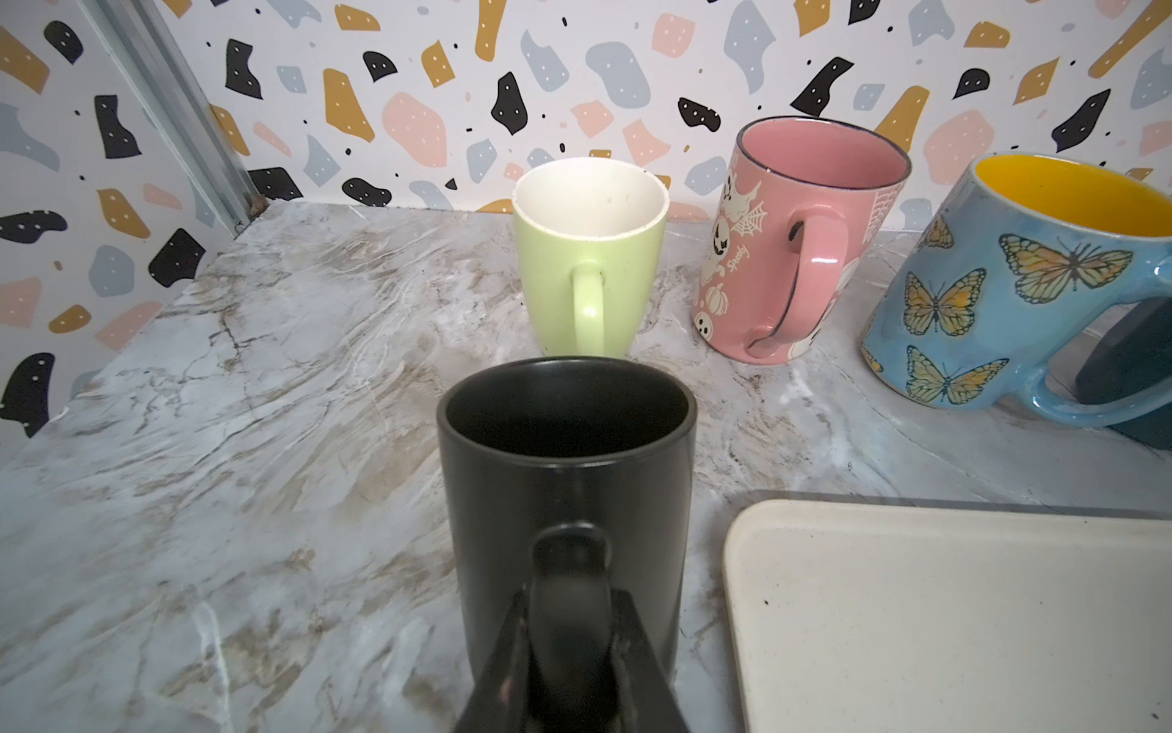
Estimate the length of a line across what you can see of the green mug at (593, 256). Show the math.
Actual span: about 7.3 cm
Opposite edges: (518, 255), (659, 258)
Apparent span = sqrt((659 - 518)^2 + (258 - 255)^2) = 141 px
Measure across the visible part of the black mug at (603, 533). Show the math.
Actual span: about 6.6 cm
Opposite edges: (452, 533), (687, 533)
Apparent span = 687 - 452 = 235 px
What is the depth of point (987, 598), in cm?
19.0
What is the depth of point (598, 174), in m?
0.24
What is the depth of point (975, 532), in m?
0.21
